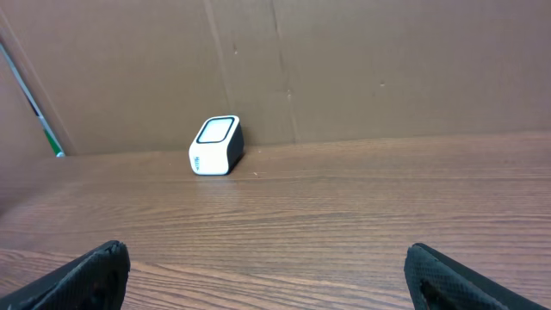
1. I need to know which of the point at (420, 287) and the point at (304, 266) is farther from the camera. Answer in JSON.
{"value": "point at (304, 266)"}
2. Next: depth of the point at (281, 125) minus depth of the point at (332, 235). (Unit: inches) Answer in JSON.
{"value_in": 11.7}
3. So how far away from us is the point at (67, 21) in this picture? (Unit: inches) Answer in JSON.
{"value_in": 28.2}
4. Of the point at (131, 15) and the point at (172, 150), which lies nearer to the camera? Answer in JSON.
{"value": "point at (131, 15)"}
